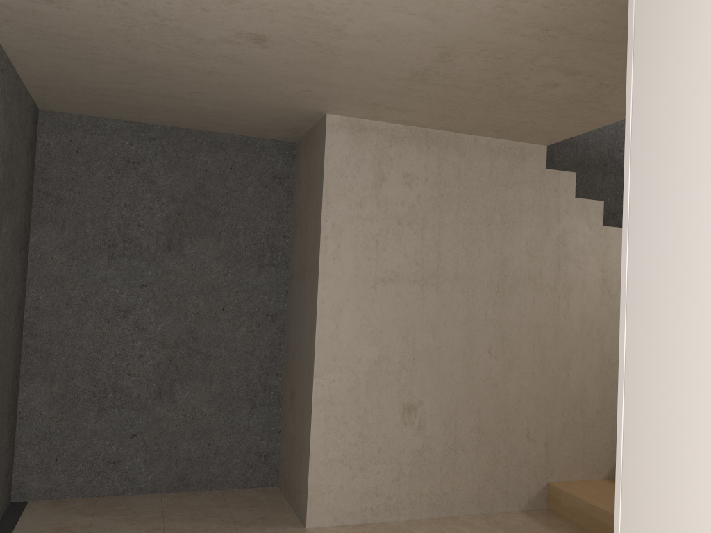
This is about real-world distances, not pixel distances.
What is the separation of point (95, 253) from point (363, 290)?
1795mm

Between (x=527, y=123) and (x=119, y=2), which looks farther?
(x=527, y=123)

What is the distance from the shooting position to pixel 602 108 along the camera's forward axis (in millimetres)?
3425

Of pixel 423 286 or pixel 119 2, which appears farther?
pixel 423 286

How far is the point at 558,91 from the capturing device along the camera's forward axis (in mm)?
3178

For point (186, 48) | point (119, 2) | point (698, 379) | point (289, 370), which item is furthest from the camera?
point (289, 370)

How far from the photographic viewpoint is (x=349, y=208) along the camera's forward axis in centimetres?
380

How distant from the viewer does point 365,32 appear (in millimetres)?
2584

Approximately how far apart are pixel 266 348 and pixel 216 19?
97.6 inches

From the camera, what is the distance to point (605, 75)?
2.93 m

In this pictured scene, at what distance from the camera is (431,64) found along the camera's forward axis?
289 cm

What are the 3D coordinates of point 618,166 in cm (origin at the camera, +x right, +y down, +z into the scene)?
(234, -89, 549)

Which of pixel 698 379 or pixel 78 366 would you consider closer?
pixel 698 379

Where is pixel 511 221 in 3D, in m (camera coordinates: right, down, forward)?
(1.06, -0.30, 4.18)

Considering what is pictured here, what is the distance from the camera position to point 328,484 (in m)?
3.71

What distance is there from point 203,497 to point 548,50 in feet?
11.2

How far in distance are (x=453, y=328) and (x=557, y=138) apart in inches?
56.7

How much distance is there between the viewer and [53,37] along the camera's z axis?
2.79 m

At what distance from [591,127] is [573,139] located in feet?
5.33

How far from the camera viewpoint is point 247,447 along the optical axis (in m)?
4.35

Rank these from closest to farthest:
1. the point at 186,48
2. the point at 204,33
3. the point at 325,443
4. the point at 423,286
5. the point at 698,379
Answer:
the point at 698,379, the point at 204,33, the point at 186,48, the point at 325,443, the point at 423,286

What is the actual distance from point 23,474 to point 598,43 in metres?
4.06

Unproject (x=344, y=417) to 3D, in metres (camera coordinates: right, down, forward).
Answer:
(-0.07, 0.92, 3.75)
